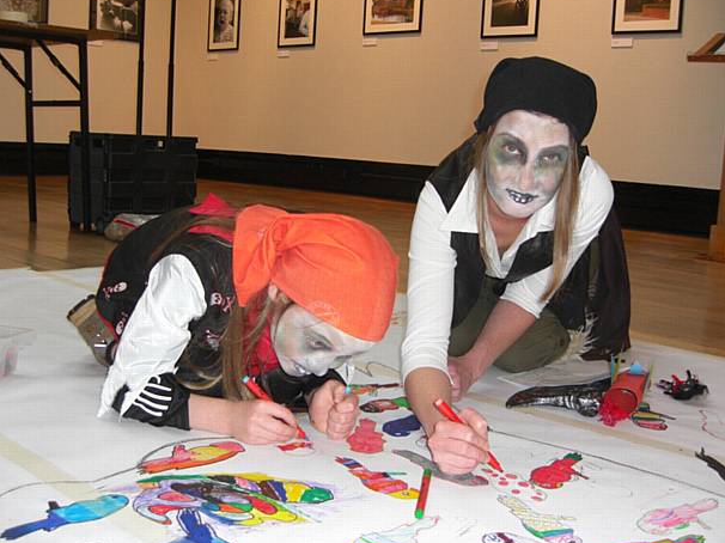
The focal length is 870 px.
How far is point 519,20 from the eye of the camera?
561 centimetres

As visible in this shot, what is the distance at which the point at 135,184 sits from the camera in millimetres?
3929

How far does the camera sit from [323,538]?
102 cm

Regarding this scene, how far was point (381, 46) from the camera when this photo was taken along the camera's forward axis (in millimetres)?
6562

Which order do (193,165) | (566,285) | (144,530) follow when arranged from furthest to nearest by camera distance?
(193,165) → (566,285) → (144,530)

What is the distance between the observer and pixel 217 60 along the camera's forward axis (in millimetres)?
8034

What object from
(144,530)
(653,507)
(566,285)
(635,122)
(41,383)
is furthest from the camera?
(635,122)

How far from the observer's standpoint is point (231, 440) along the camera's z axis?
52.3 inches

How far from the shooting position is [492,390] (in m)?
1.76

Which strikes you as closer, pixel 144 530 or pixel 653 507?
pixel 144 530

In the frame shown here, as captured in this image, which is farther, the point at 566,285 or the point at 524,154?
the point at 566,285

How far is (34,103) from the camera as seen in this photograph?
392 centimetres

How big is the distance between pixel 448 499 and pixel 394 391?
53 cm

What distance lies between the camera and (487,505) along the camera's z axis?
1.16 meters

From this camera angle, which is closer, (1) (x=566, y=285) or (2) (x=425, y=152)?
(1) (x=566, y=285)

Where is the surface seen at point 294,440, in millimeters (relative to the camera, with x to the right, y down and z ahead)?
(-105, 262, 1356)

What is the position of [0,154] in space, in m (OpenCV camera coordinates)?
(-3.00, -0.97, 7.24)

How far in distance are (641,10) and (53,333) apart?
13.8 feet

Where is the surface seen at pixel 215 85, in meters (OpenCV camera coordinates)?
(-1.36, -1.72, 8.09)

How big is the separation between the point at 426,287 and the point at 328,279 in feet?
1.20

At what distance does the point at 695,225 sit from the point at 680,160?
38cm

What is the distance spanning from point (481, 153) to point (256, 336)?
1.56 ft

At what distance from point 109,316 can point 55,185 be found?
5.24 m
